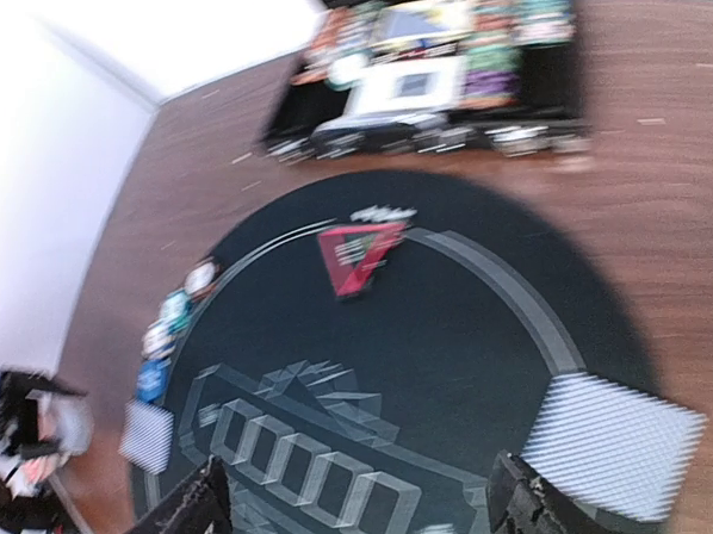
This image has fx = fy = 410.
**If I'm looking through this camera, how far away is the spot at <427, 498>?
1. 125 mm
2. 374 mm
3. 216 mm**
3. 216 mm

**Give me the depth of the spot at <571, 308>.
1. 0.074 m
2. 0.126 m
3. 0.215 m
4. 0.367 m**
3. 0.215 m

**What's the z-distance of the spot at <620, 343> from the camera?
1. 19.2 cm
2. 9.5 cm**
1. 19.2 cm

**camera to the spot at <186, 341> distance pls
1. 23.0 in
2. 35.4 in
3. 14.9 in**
3. 14.9 in

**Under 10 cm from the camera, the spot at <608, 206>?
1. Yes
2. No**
2. No

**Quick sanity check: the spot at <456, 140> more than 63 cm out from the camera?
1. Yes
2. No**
2. No

